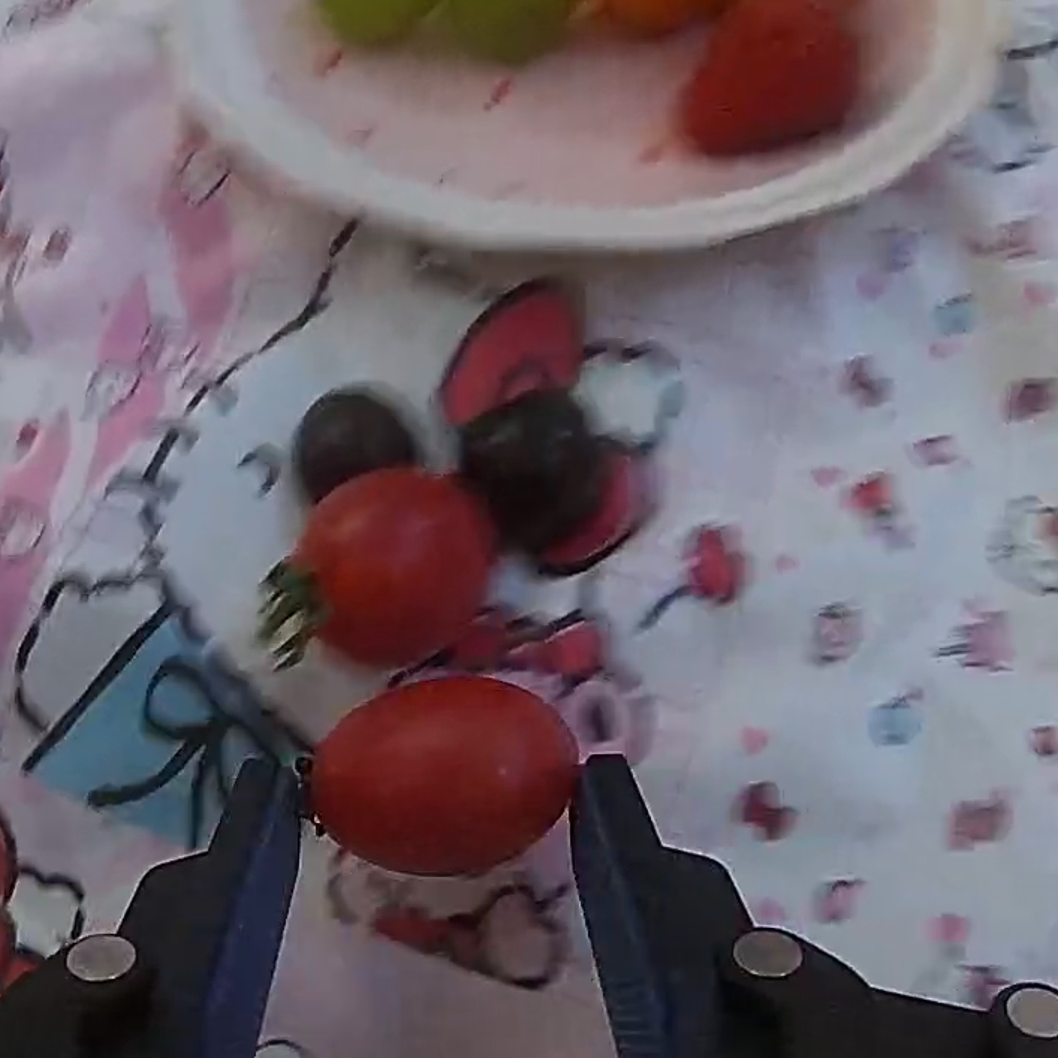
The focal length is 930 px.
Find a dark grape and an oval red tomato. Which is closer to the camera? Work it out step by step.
Dark grape: pixel (350, 436), depth ≈ 16.1 cm
Oval red tomato: pixel (451, 772), depth ≈ 11.5 cm
Compare the depths: 11.5 < 16.1
Closer: oval red tomato
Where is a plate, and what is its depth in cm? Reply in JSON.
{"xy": [558, 151], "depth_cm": 18.6}
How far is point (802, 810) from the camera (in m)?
0.133
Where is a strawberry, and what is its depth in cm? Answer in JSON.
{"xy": [774, 77], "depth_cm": 15.8}
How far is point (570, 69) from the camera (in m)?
0.192
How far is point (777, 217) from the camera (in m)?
0.146
